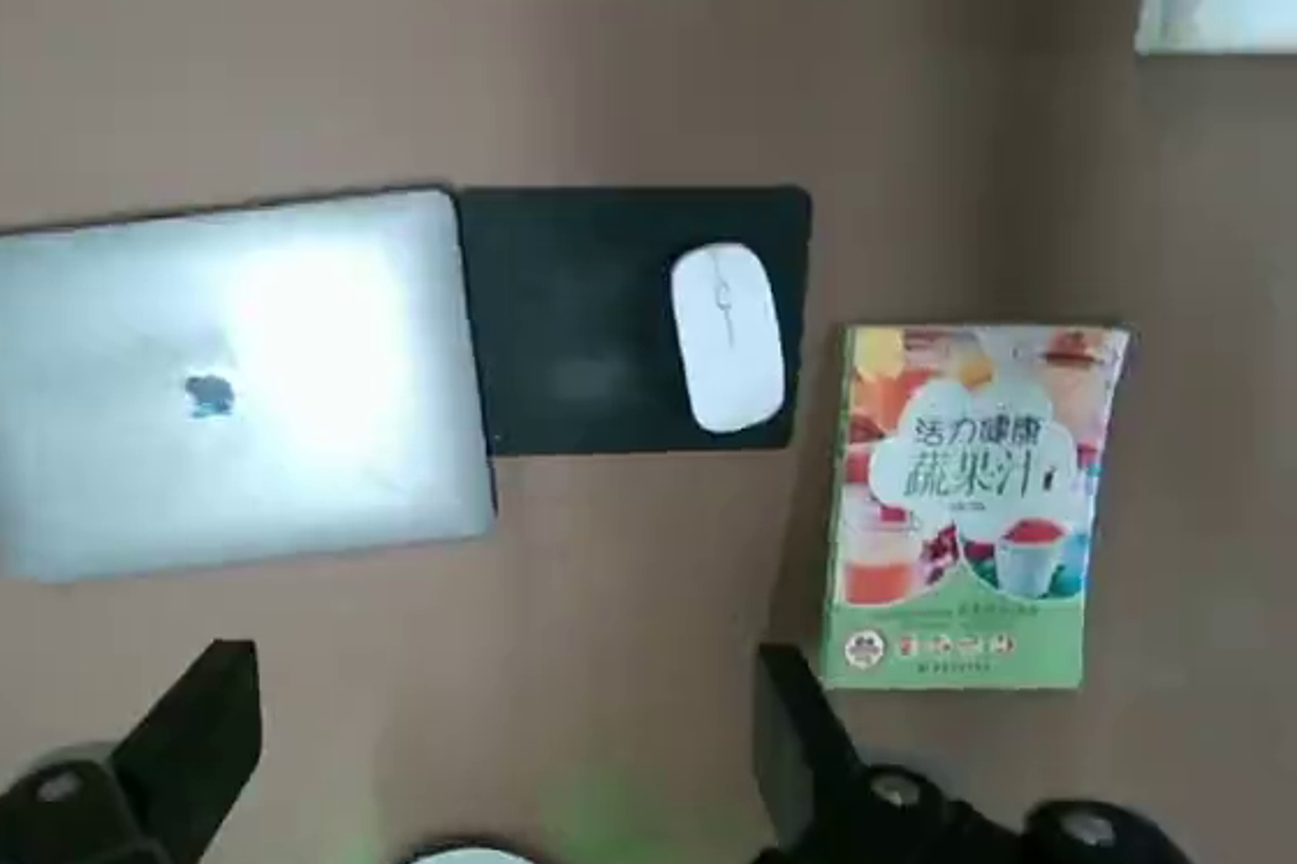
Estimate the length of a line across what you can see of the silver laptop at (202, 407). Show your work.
True span ≈ 20.9 cm
Opposite edges: (182, 219), (219, 562)
Span in the image = sqrt((219 - 182)^2 + (562 - 219)^2) = 345 px
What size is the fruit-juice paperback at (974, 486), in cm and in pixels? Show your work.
True span ≈ 24.0 cm
Opposite edges: (958, 687), (987, 327)
Span in the image = sqrt((987 - 958)^2 + (687 - 327)^2) = 361 px
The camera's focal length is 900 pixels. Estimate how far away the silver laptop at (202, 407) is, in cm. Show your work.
Distance = focal length * true span / span in the image = 900 * 20.9 / 345 = 54.5 cm
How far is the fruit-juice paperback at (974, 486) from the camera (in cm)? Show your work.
Distance = focal length * true span / span in the image = 900 * 24.0 / 361 = 59.8 cm
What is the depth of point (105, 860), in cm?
8.0
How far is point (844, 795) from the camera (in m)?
0.10
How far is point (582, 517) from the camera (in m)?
0.57
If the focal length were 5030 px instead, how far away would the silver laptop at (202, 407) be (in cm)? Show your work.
Distance = focal length * true span / span in the image = 5030 * 20.9 / 345 = 304.7 cm
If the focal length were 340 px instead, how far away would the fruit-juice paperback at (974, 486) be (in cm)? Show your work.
Distance = focal length * true span / span in the image = 340 * 24.0 / 361 = 22.6 cm
